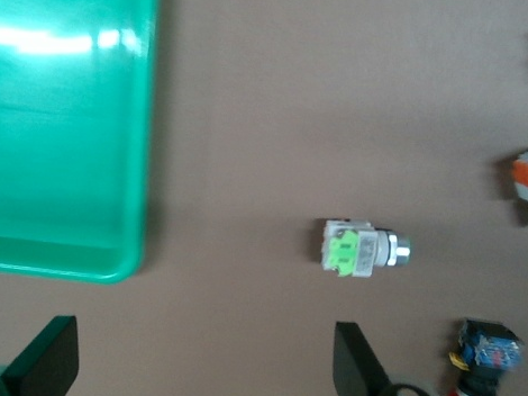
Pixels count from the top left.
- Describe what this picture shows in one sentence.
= A robot gripper's two dark fingers reach in at the bottom over a grayish-brown surface holding a shiny green tray, a small white, green and silver component, and two more small parts partly or fully in view at the right.
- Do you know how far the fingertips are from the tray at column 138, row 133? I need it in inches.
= 7.2
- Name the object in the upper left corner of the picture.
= A green plastic tray
